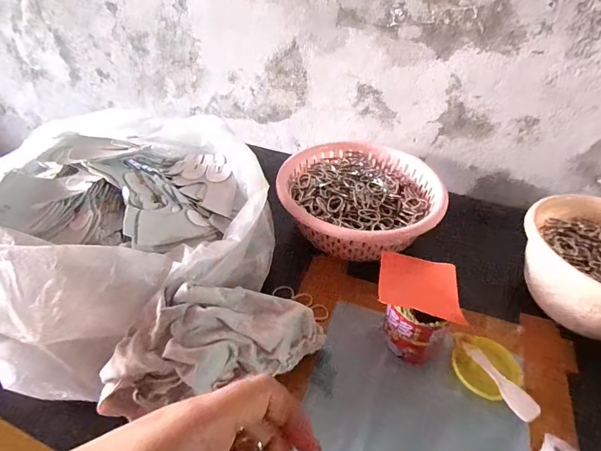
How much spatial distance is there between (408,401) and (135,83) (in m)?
0.733

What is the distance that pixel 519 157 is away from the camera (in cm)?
58.4

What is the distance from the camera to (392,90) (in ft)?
1.951

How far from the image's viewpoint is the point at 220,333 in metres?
0.375

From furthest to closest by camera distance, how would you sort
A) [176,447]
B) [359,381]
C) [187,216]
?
[187,216] > [359,381] > [176,447]

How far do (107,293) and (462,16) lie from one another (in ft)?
1.763

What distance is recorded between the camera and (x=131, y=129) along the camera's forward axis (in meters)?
0.542

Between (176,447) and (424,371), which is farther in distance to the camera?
(424,371)

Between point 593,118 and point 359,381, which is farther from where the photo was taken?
point 593,118

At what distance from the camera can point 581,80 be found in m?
0.495

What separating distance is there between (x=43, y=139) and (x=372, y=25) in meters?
0.465

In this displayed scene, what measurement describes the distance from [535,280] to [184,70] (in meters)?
0.652

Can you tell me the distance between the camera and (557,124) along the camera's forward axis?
536mm

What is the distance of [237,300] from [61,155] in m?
0.271

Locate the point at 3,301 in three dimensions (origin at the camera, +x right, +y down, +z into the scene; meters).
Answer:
(-0.242, 0.061, 0.323)

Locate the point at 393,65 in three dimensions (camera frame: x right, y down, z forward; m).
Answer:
(0.141, -0.243, 0.571)

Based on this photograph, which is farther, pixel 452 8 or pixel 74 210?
pixel 452 8

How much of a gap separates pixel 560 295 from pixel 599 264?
0.074 metres

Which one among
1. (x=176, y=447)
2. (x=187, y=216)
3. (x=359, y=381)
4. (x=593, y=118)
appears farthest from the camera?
(x=593, y=118)

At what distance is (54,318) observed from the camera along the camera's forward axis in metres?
0.341

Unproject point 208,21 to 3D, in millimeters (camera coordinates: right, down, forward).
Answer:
(-155, -345, 632)

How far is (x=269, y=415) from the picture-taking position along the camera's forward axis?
203mm

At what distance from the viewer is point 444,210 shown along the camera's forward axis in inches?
19.56
